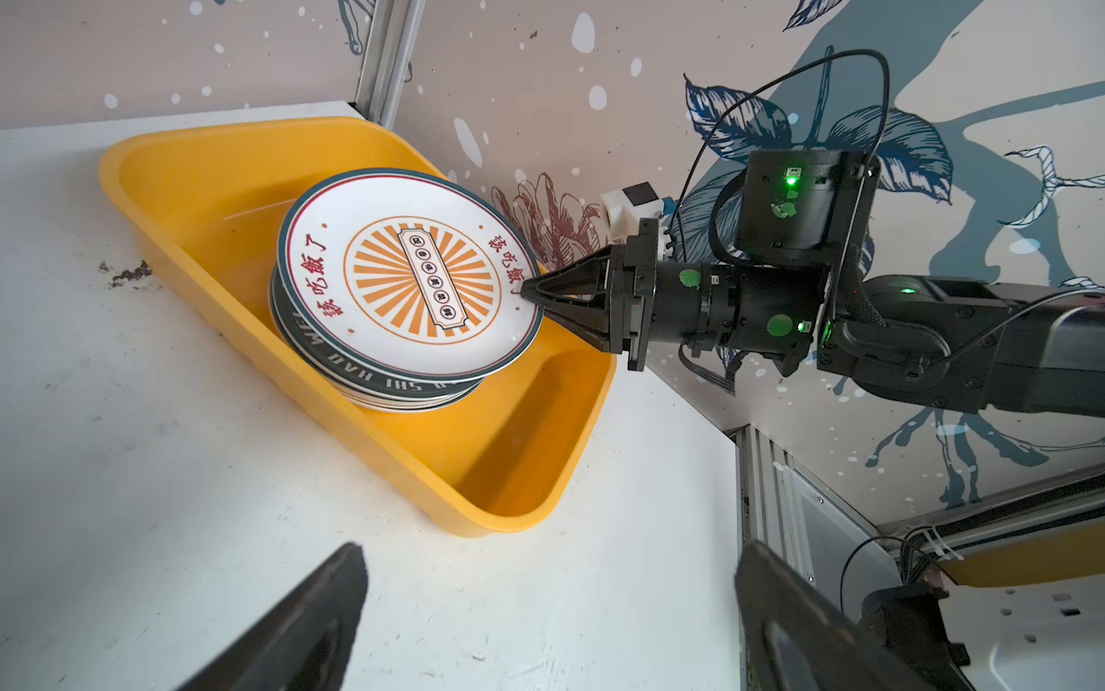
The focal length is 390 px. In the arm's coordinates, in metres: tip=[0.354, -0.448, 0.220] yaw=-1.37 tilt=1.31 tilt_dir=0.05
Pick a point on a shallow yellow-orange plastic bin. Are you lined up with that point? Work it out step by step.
Shallow yellow-orange plastic bin: at (481, 459)
Where the gripper would land if it went straight down: (365, 682)
Error right in the image ≈ 0.049 m
Error up in the image ≈ 0.140 m
Image right, in the arm's axes = (cos(yaw), sin(yaw)) = (cos(-1.37), sin(-1.37)) = (0.199, -0.980)
Image up, in the arm's axes = (-sin(yaw), cos(yaw)) = (0.980, 0.199)
Move = error right × image right + error up × image up = 0.049 × (0.199, -0.980) + 0.140 × (0.980, 0.199) = (0.147, -0.020) m
Goal = tip + move = (0.354, -0.448) + (0.147, -0.020) = (0.501, -0.468) m
Distance to move = √(0.147² + (-0.020)²) = 0.148 m
Lined up (within 0.02 m)? 0.148 ≥ 0.02, so no
